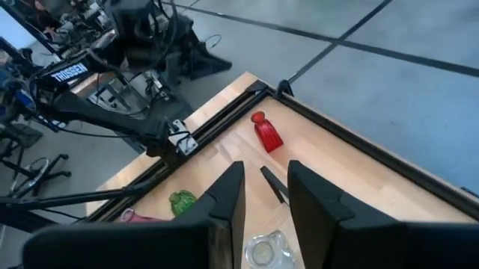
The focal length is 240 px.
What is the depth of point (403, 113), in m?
1.480
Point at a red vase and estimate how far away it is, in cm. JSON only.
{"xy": [268, 135], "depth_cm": 61.5}
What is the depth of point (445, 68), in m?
1.563
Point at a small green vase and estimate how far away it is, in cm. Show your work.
Pixel: (182, 198)
Opposite edges: (171, 207), (191, 193)
Apparent size = sqrt((191 - 171)^2 + (207 - 193)^2) = 24 px
Actual size: about 5.6 cm
Distance from the camera = focal length * actual size / apparent size = 240 * 5.6 / 24 = 56.0 cm
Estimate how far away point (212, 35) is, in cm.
355.9
